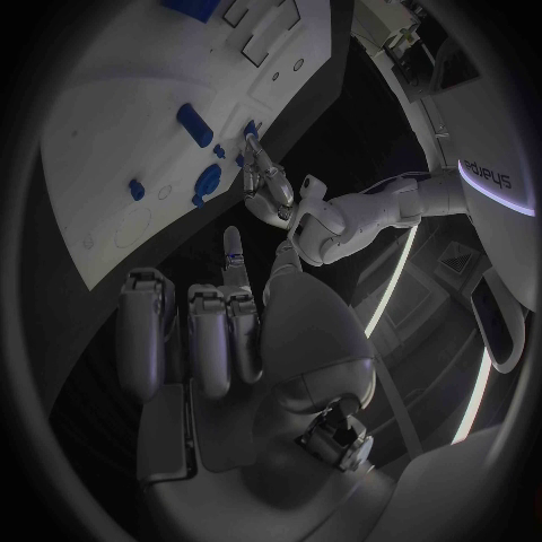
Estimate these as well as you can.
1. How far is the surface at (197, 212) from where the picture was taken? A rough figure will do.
354 mm
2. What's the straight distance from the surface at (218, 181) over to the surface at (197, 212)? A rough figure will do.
121 mm
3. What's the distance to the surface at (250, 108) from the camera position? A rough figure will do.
182 mm
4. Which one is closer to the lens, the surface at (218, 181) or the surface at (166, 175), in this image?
the surface at (166, 175)
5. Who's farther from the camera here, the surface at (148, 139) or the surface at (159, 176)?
the surface at (159, 176)
